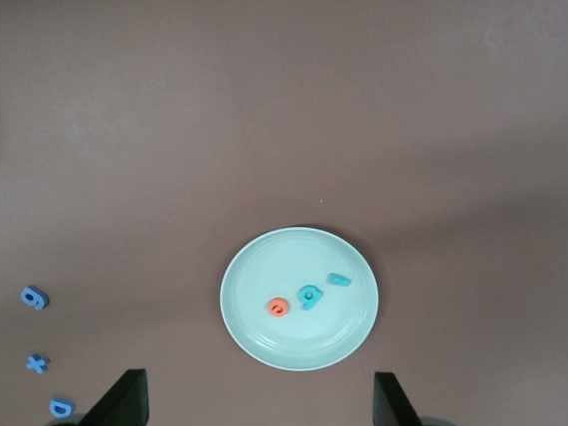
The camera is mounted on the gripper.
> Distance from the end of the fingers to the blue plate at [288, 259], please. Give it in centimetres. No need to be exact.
33
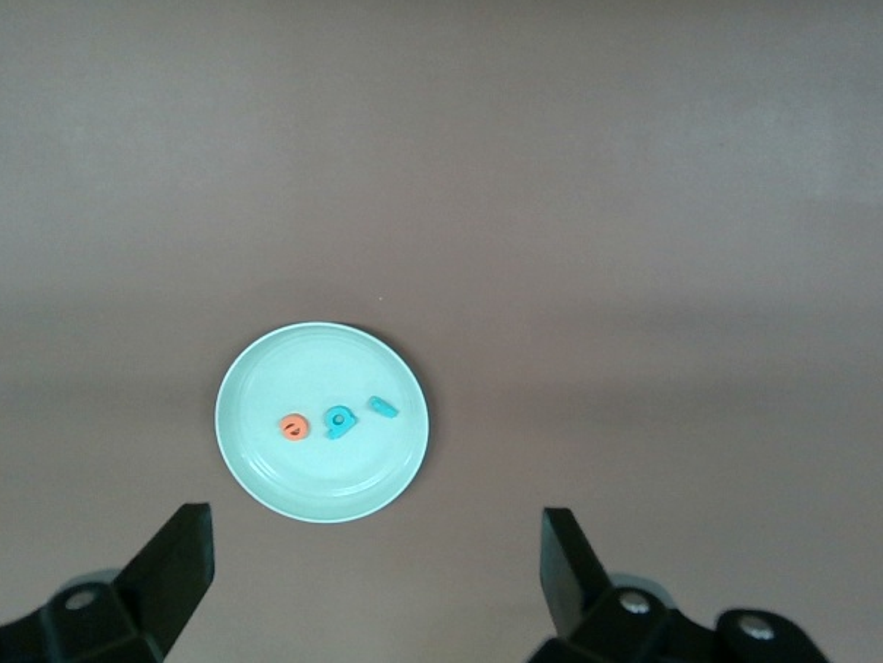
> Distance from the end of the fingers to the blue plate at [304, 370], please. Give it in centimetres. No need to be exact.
39
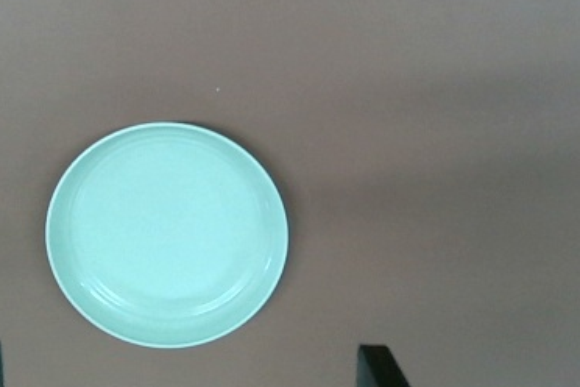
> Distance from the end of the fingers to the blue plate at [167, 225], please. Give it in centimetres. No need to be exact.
35
